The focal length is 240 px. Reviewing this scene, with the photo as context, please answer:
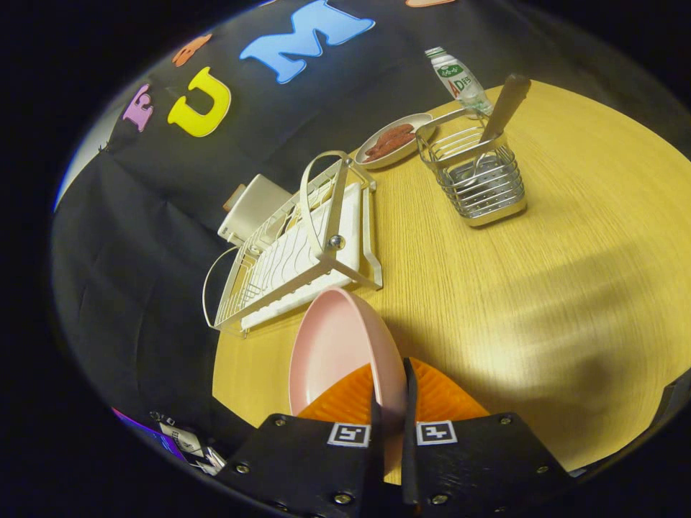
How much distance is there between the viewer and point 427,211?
30.1cm

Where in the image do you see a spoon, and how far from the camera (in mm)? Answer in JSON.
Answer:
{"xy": [504, 108], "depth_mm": 93}

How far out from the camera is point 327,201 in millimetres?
545

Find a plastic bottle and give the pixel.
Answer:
(460, 81)

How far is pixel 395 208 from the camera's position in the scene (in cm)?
36.2

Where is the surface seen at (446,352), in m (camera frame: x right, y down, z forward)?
(0.082, 0.091, 0.170)

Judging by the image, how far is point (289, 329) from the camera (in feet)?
1.21

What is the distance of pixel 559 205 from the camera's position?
15.9 centimetres

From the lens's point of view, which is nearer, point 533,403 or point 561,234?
point 533,403

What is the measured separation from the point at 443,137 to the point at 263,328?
0.58 metres

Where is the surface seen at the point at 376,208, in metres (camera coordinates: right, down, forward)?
(0.052, -0.100, 0.401)

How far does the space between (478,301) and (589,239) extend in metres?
0.13

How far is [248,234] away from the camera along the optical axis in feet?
1.94

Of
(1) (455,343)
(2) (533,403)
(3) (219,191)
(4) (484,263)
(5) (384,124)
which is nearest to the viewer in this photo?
(2) (533,403)

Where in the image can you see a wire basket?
[479,177]

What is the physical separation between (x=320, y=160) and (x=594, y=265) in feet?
2.57

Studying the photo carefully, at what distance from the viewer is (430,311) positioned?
0.21 m

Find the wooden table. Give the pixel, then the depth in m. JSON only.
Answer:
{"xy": [576, 274], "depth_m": 0.118}

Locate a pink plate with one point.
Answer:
[336, 346]

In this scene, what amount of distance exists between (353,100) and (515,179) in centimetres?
59.0

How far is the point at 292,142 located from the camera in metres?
0.68

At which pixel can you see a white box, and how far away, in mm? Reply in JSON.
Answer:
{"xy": [251, 207], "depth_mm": 591}

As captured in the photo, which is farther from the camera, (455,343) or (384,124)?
(384,124)
